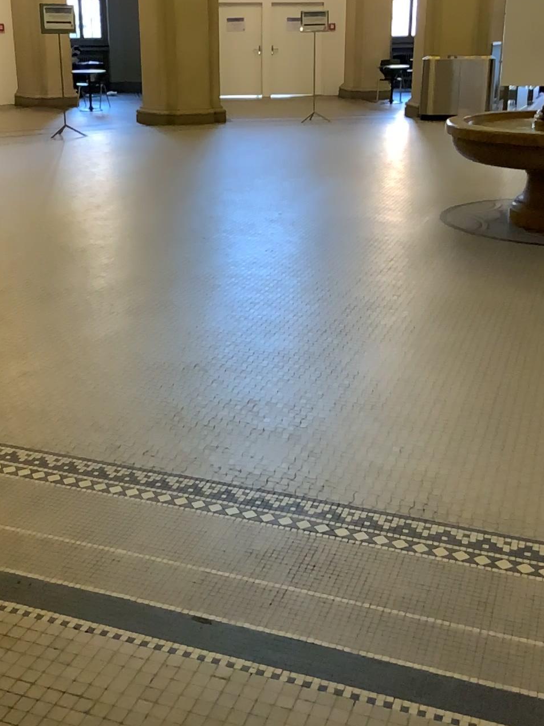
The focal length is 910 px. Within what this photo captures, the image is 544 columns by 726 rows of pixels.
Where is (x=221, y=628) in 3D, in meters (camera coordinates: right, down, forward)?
(-0.13, 0.70, 2.47)

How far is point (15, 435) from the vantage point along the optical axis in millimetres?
3584

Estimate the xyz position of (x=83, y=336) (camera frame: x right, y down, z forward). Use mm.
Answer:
(-954, -135, 4618)

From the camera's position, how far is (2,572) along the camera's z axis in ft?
8.88

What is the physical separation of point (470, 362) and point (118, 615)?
236cm

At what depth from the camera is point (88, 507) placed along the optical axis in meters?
3.08

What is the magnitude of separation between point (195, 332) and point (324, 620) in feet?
7.85

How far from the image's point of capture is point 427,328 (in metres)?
4.77

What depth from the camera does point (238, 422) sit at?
3.70 m

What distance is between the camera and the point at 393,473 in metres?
3.31

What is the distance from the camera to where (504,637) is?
2448 mm

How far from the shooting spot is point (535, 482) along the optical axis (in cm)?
325

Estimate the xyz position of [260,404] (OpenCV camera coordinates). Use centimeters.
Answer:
(-5, 18, 386)

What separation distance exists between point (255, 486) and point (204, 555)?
0.46 meters

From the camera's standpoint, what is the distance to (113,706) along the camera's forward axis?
2.20 metres
